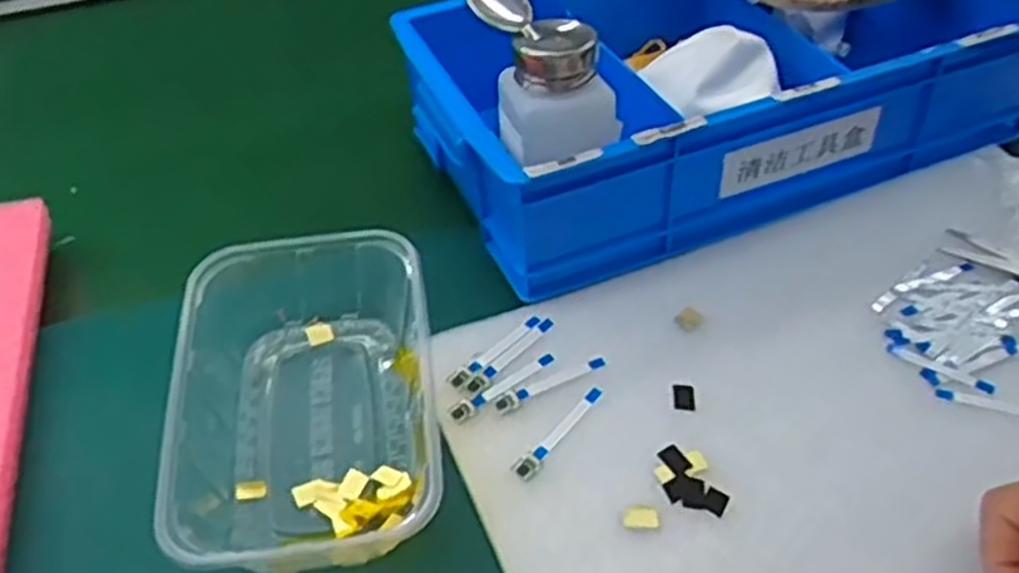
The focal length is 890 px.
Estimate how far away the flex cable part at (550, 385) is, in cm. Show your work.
Endpoints: (496, 408), (603, 357)
Real span ≈ 5.8 cm
Span in the image = √((603 - 496)² + (408 - 357)²) = 119 px
Depth = focal length × real span / span in the image = 890 × 5.8 / 119 = 43.4 cm
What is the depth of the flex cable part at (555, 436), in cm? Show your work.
Endpoints: (517, 476), (602, 391)
Real span ≈ 5.6 cm
Span in the image = √((602 - 517)² + (476 - 391)²) = 120 px
Depth = focal length × real span / span in the image = 890 × 5.6 / 120 = 41.5 cm
